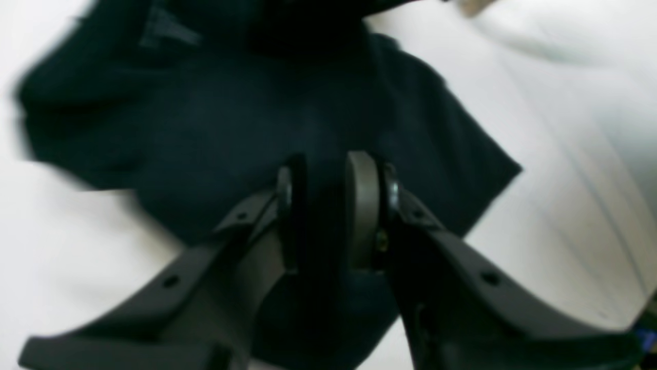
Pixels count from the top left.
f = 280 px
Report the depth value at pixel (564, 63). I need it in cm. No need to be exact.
16 cm
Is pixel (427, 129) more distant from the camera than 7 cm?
yes
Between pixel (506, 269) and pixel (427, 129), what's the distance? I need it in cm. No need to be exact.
10 cm
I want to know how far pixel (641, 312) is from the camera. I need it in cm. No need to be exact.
16 cm
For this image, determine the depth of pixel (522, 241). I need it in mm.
167 mm
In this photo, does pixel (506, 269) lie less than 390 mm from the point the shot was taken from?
yes
